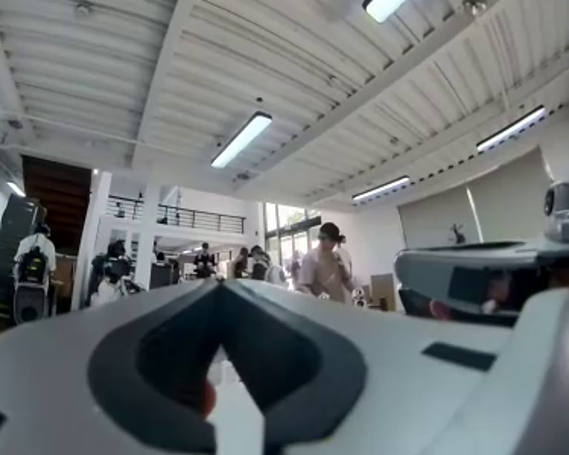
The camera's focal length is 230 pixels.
- the point at (317,273) range from camera: 2.13 m.
- camera range to the point at (81,73): 1.24 m.
- measured distance the point at (346,70) to the point at (50,0): 2.56 m.
